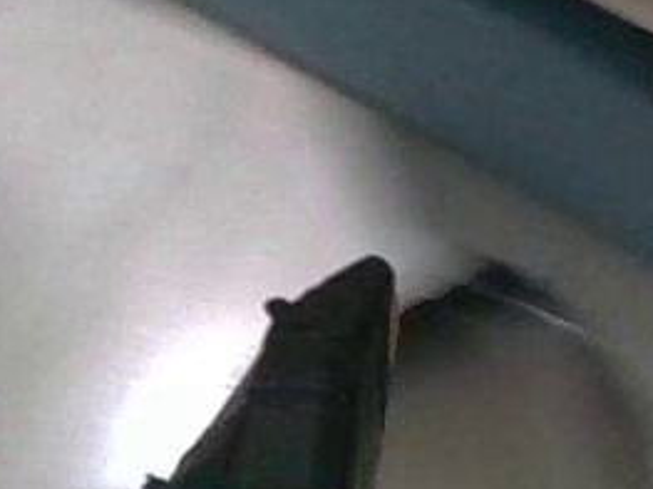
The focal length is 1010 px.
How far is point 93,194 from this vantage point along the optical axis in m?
0.542

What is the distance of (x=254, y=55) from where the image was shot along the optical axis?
1.832 feet

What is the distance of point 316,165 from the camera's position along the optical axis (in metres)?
0.547

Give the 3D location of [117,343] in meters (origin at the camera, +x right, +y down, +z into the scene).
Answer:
(-0.102, 0.049, 0.528)

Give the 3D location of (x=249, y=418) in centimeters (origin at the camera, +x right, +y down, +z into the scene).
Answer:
(-0.6, 1.3, 8.0)

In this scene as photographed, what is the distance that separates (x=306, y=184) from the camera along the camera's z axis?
54.5cm

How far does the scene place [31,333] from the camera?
0.528m

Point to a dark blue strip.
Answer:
(413, 13)

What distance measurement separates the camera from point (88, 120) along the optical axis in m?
0.548

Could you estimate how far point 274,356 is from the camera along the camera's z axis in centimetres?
8.6

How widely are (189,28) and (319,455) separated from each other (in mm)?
505

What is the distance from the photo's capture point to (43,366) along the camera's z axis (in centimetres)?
52.4

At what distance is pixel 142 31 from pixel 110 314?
0.152 meters
